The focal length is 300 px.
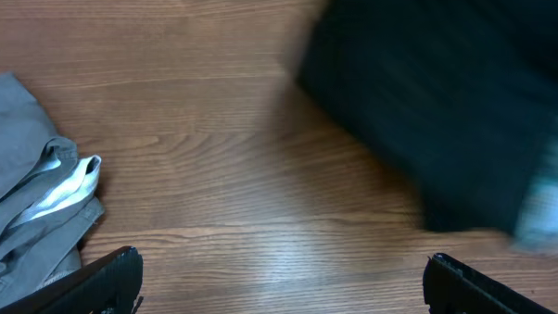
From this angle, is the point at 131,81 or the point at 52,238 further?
the point at 131,81

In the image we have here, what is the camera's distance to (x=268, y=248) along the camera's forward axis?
35.9 centimetres

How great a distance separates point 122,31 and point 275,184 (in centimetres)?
33.5

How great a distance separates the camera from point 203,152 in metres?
0.398

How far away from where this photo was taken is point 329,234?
1.213 ft

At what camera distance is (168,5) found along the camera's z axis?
0.488m

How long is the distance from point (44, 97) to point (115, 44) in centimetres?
12.1

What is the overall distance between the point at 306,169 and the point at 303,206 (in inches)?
1.93

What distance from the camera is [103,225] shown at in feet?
1.164

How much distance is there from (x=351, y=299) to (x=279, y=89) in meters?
0.294

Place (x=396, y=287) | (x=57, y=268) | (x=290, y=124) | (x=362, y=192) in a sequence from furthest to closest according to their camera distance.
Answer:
(x=290, y=124)
(x=362, y=192)
(x=396, y=287)
(x=57, y=268)

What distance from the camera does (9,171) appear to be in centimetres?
29.4

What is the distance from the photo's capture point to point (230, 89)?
1.434 ft

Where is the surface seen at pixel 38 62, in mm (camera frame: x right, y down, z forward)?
(-341, -134, 431)

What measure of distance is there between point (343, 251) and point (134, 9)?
1.573 ft

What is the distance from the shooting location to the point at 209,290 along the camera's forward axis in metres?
0.337

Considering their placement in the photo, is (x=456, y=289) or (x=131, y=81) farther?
(x=131, y=81)

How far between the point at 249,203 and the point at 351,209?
0.427 ft

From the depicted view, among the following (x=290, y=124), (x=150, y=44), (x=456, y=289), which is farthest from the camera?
(x=150, y=44)

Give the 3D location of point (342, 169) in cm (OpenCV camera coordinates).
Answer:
(8.5, 1.7, 40.3)

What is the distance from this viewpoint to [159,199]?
37.1 cm

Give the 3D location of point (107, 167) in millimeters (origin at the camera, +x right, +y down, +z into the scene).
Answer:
(-216, 13, 381)

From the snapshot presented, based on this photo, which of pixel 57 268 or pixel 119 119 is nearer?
pixel 57 268
